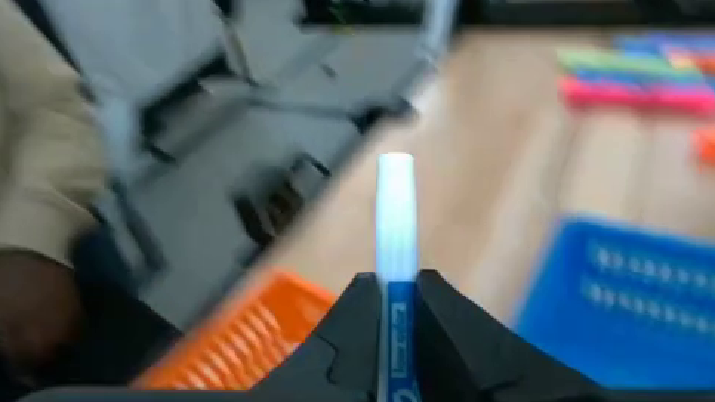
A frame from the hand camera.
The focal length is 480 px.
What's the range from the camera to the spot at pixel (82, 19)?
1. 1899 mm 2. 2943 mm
1.
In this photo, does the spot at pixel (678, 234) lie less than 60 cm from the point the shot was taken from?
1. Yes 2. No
1.
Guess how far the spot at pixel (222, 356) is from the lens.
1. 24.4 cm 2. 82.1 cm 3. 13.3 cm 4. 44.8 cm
1.
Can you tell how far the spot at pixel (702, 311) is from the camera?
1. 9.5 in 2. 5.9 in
1.
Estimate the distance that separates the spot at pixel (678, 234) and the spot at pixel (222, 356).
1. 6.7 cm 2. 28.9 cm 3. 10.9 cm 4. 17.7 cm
2.
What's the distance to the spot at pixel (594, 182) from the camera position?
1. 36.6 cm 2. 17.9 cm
1.
